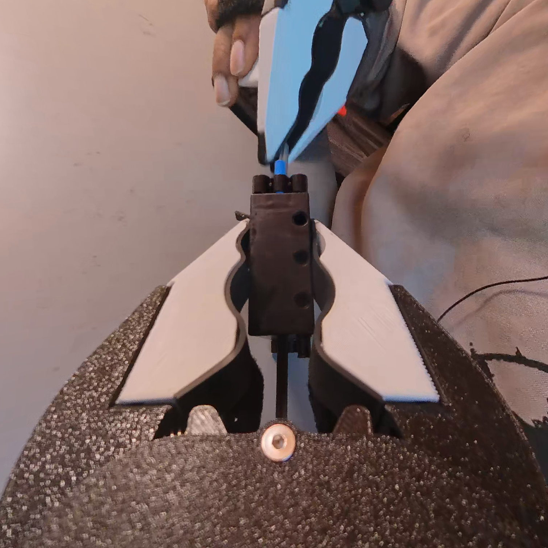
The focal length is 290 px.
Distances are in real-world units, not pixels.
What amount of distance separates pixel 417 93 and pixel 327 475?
1.400 ft

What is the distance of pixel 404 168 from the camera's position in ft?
0.820

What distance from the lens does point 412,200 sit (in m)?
0.238

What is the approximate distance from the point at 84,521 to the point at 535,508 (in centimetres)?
7.1

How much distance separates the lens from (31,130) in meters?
0.179

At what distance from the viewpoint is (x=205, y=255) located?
11.3 centimetres

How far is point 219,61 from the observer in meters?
0.153

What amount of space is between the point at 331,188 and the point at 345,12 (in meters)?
0.204

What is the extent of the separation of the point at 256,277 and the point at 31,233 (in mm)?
128

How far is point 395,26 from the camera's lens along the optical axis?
12.42 inches

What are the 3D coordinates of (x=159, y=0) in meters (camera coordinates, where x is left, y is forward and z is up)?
(0.133, 0.328, 0.320)

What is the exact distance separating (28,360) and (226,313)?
107 millimetres

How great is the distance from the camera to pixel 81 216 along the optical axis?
0.173 meters

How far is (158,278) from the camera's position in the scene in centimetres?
18.3

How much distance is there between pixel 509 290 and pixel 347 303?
0.524 ft

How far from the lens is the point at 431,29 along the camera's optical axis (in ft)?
0.983

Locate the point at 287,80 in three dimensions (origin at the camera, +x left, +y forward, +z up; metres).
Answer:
(-0.007, 0.132, 0.091)

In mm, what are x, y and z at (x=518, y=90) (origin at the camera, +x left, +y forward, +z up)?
(-187, 206, 140)
